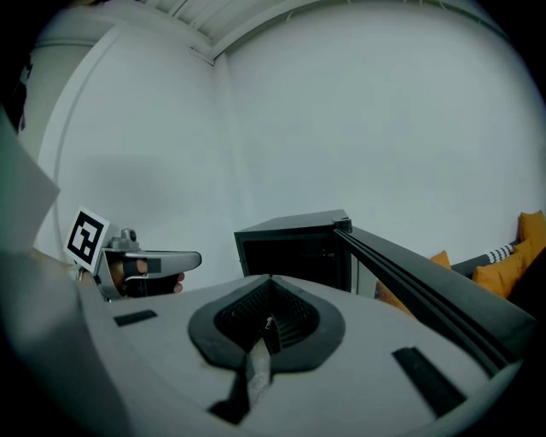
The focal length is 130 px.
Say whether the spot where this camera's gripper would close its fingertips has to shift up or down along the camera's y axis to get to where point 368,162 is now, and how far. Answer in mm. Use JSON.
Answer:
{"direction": "up", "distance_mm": 296}

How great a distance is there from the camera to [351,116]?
486 mm

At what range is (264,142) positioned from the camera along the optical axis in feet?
2.351

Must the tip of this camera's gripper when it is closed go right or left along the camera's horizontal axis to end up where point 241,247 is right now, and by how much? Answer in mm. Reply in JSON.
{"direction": "left", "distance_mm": 109}

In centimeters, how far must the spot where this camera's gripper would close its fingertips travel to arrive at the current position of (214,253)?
75.1

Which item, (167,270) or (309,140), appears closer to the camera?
(167,270)

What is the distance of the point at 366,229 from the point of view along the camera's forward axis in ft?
1.807

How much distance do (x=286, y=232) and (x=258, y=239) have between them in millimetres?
101

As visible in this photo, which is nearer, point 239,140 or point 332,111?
point 332,111

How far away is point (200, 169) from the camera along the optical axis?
720 mm

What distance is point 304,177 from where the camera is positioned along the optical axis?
0.649m

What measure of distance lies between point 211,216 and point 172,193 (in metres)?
0.265

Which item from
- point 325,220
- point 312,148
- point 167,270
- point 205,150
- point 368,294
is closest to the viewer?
point 167,270

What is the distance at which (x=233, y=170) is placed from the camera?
0.828m

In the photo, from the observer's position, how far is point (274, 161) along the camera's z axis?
0.707 metres

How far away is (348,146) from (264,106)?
0.569m

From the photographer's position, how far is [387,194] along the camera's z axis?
479 millimetres

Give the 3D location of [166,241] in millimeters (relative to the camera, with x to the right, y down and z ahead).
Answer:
(-513, 134, 514)

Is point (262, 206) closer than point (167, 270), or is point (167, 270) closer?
point (167, 270)

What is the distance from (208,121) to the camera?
0.783 metres

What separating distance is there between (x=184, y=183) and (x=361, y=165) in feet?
3.018

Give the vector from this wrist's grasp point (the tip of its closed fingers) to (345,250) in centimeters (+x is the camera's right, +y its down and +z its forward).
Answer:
(16.3, 2.4, 14.0)

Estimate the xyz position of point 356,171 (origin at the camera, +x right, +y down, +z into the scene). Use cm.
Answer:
(39.8, -20.2, 53.4)

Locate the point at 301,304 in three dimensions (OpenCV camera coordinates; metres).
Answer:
(0.018, 0.055, 0.069)

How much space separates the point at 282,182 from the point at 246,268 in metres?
0.481

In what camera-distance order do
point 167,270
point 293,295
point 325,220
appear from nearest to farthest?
1. point 293,295
2. point 167,270
3. point 325,220

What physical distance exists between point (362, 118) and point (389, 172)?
0.296 meters
